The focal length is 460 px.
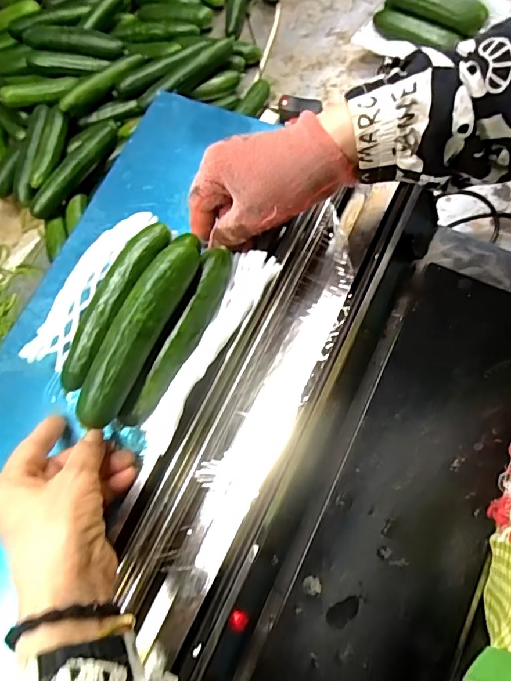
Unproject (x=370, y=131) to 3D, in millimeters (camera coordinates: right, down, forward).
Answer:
(70, -126, 277)

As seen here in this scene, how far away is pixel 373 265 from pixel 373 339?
2.76 inches

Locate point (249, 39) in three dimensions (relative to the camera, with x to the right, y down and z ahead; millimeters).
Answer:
(-9, -449, 685)

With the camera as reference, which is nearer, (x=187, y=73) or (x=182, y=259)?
(x=182, y=259)

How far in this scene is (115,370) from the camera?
0.303m

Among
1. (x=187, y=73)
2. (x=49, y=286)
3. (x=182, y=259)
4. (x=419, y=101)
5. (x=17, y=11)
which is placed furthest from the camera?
(x=17, y=11)

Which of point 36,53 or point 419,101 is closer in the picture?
point 419,101

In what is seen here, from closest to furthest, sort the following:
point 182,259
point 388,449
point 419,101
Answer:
point 419,101
point 182,259
point 388,449

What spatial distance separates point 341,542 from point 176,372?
18.5 cm

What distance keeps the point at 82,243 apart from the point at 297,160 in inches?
8.81

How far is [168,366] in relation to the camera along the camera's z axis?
32.8 cm

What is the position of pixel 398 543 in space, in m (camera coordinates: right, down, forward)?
(0.109, 0.156, 0.352)

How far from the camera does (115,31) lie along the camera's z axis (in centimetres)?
69.3

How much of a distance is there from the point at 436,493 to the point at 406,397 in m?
0.078

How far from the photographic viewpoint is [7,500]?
0.274 meters

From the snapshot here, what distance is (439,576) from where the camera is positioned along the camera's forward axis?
341 millimetres

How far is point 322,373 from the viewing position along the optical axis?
0.343m

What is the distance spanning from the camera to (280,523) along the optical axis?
358 millimetres

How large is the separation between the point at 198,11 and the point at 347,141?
0.556 m

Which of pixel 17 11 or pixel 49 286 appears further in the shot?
pixel 17 11

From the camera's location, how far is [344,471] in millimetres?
371

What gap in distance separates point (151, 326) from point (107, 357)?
0.036m

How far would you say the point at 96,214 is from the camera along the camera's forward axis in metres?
0.420
